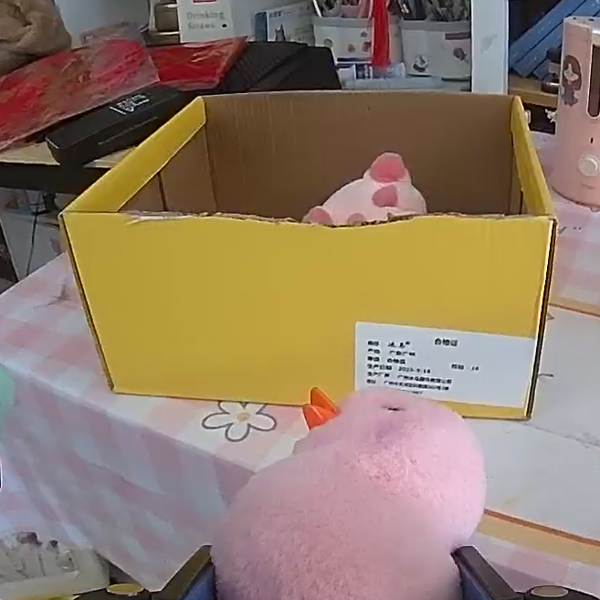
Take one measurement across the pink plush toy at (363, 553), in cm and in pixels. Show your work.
True size ≈ 4.5 cm
Edge pixels: (213, 539), (453, 562)
Size in the image = √((453 − 213)² + (562 − 539)²) = 241 px
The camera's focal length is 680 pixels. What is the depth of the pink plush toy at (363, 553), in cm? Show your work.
Depth = focal length × true size ÷ size in the image = 680 × 4.5 ÷ 241 = 12.7 cm
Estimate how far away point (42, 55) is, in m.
1.024
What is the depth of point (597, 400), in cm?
36.7
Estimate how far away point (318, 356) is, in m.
0.350
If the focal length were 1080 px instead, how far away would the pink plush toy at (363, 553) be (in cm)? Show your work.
Depth = focal length × true size ÷ size in the image = 1080 × 4.5 ÷ 241 = 20.2 cm
